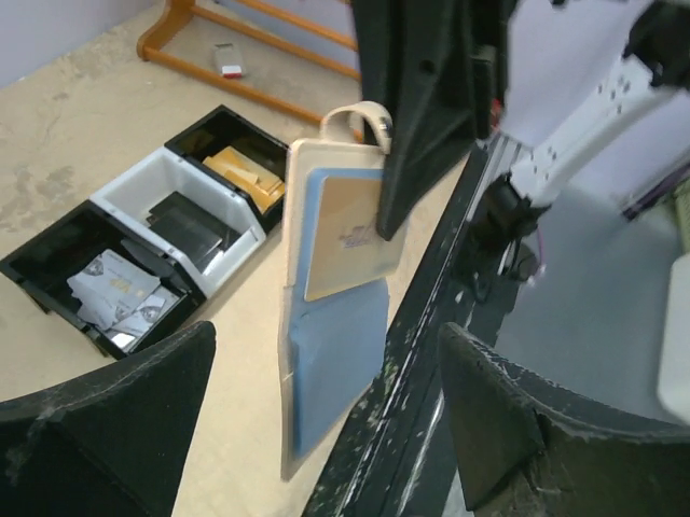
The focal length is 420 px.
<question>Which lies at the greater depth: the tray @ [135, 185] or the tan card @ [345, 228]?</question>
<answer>tray</answer>
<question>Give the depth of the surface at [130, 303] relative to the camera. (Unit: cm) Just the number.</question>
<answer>50.8</answer>
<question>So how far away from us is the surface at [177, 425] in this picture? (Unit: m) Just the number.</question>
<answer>0.115</answer>
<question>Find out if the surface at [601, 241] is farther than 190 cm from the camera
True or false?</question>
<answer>False</answer>
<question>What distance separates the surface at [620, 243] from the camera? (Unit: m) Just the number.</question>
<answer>0.801</answer>
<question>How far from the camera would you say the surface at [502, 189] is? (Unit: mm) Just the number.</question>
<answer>597</answer>
